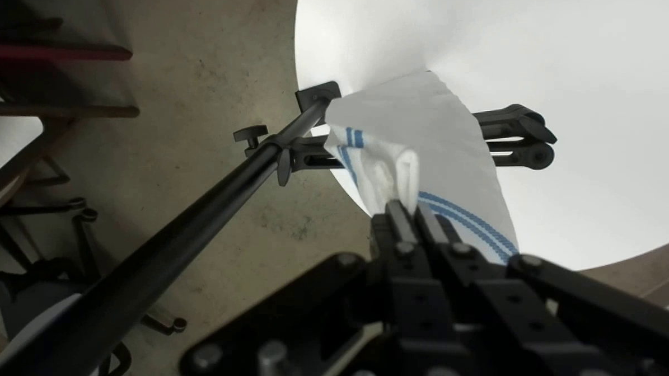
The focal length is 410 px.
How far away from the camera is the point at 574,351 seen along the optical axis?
0.080 metres

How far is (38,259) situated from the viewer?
6.666 feet

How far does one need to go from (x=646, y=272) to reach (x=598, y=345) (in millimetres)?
1938

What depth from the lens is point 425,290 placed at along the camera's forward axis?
10.2 cm

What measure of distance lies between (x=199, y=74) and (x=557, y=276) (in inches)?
65.56

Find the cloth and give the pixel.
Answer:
(447, 133)

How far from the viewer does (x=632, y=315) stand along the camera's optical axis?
0.101 m

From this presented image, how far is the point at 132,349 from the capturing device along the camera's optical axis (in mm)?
2142

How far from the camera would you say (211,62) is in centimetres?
157.6

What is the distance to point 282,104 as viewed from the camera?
5.230 ft

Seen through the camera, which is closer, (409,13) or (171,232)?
(171,232)

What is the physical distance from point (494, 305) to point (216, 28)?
5.355 feet

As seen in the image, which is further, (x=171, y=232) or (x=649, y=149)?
(x=649, y=149)

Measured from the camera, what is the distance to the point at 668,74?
710mm

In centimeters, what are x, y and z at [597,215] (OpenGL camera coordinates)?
(52.0, -5.5, -82.0)

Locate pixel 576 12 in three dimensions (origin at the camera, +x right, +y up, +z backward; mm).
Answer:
(409, 298, -696)

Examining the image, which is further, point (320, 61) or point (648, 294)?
point (648, 294)

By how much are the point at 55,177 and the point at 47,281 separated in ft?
1.861
